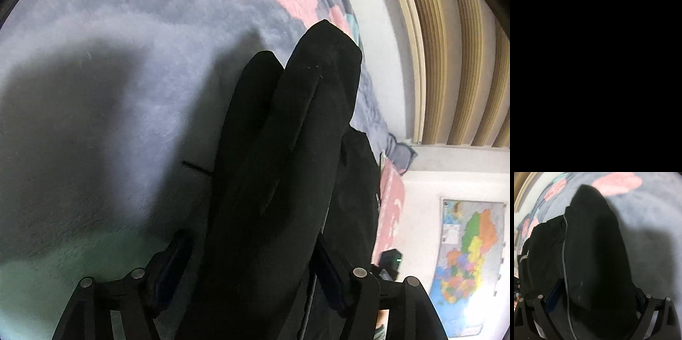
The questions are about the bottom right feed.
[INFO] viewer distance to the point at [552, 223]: 14 centimetres
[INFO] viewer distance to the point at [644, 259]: 9 centimetres
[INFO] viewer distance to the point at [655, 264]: 8 centimetres
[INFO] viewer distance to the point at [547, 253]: 13 centimetres
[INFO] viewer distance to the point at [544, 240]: 13 centimetres
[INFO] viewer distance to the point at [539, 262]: 12 centimetres
